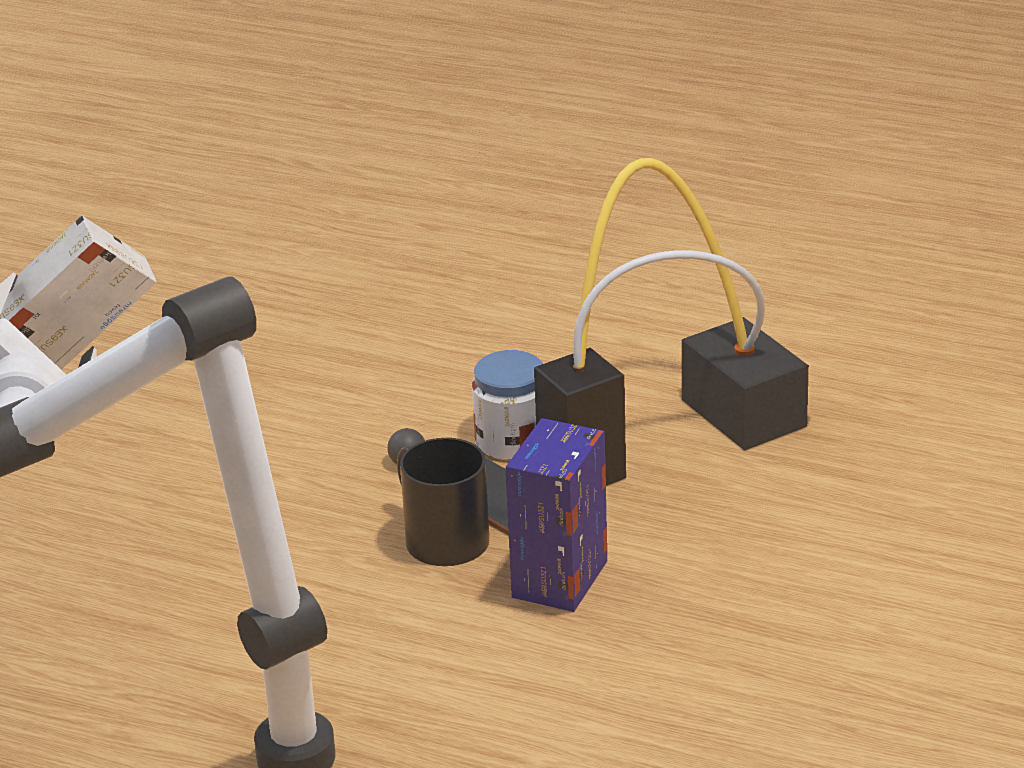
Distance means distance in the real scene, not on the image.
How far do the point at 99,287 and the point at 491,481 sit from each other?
50.3 cm

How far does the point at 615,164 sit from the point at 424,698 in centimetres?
110.0

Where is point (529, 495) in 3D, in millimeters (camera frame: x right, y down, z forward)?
(17, 109, 2601)

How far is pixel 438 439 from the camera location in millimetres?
2748

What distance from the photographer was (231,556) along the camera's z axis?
2.760 metres

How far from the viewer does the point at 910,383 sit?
298.9 cm

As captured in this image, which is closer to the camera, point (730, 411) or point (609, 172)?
point (730, 411)

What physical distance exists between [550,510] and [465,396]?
0.426 m

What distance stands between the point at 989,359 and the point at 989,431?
148 millimetres

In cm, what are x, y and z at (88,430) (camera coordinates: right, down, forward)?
(-47.5, 5.2, 297.2)

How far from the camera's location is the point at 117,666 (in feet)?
8.573

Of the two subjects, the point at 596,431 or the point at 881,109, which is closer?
the point at 596,431

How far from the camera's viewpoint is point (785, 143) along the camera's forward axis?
3.487 metres

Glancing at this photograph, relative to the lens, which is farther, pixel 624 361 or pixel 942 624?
pixel 624 361

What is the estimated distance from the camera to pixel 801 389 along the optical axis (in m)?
2.889

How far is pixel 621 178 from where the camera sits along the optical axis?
2.760 meters

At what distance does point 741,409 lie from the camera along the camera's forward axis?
2.862 meters
